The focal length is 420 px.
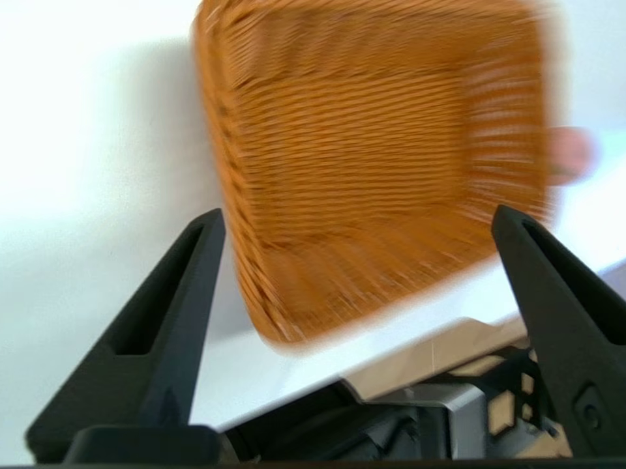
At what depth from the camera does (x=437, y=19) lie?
0.29m

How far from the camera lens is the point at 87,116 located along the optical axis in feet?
0.85

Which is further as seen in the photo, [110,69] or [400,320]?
[400,320]

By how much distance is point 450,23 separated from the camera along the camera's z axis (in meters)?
0.30

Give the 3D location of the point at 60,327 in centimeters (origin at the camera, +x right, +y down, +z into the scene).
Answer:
(-15.5, 5.7, 26.3)

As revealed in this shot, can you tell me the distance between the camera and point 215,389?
0.32 meters

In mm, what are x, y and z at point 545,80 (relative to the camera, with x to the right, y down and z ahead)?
(191, -127, 336)

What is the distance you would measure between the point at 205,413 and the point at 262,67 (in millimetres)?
252

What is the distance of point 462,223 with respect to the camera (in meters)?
0.37

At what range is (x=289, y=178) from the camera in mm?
322

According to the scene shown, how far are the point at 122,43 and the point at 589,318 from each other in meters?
0.29

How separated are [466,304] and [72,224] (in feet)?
1.26

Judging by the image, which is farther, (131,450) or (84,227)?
(84,227)

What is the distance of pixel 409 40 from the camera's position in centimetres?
30.7

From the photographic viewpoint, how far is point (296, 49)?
275 millimetres

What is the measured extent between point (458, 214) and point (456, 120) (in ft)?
0.29

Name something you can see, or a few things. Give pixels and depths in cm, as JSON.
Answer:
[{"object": "basket", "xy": [365, 129], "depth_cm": 34.9}]

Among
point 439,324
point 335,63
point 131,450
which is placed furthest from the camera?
point 439,324
